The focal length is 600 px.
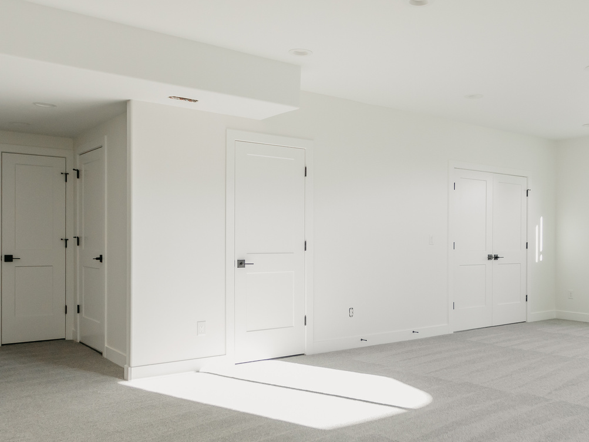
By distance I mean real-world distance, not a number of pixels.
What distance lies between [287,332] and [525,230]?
4237mm

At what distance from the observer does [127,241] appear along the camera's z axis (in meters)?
5.66

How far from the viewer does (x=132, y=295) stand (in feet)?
18.0

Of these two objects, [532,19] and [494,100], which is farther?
[494,100]

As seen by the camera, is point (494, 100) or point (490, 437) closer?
point (490, 437)

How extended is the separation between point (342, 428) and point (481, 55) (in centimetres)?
321

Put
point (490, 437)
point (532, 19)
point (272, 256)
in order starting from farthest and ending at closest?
point (272, 256), point (532, 19), point (490, 437)

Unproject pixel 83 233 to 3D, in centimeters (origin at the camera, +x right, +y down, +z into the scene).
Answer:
(-233, 16, 725)

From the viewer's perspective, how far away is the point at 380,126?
7.02 meters

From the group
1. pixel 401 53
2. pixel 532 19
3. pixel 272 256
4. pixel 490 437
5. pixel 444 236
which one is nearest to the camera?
pixel 490 437

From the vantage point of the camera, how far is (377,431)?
3.66 m

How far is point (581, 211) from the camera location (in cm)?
850

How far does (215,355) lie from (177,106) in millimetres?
2316

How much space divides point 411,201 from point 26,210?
14.6 feet

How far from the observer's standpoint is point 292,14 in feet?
14.1

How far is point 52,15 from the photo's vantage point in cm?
443

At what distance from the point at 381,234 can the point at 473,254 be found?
5.38 ft

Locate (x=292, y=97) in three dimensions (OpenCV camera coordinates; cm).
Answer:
(1, -109, 552)

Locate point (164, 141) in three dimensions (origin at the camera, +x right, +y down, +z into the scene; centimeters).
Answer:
(-112, -69, 571)

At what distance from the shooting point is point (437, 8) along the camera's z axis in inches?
158

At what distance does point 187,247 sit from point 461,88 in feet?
10.2

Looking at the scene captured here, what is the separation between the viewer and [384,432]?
3.63 m

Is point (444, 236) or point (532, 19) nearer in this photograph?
point (532, 19)
